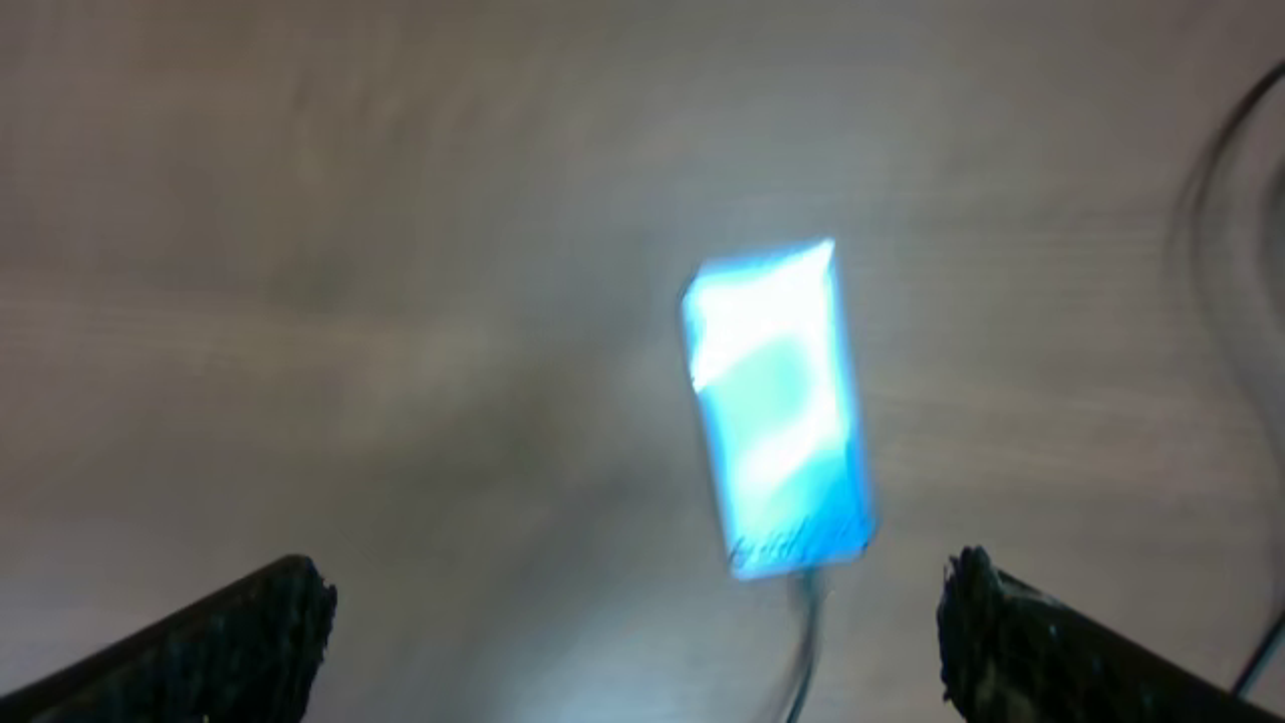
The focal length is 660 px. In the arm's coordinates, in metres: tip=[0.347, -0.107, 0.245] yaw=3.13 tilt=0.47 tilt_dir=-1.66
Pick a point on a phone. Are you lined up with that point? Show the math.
Phone: pixel (769, 360)
Spot straight below the gripper: (624, 432)
Gap right in the image ≈ 0.077 m
Gap up in the image ≈ 0.039 m
Image right, in the arm's axes = (cos(yaw), sin(yaw)) = (cos(3.13), sin(3.13)) = (-1.000, 0.012)
Image up, in the arm's axes = (-sin(yaw), cos(yaw)) = (-0.012, -1.000)
Move = gap right × image right + gap up × image up = 0.077 × (-1.000, 0.012) + 0.039 × (-0.012, -1.000) = (-0.077, -0.038) m
Goal = tip + move = (0.347, -0.107) + (-0.077, -0.038) = (0.270, -0.145) m
Distance to move = √((-0.077)² + (-0.038)²) = 0.086 m
Lined up (within 0.02 m)? 0.086 ≥ 0.02, so no
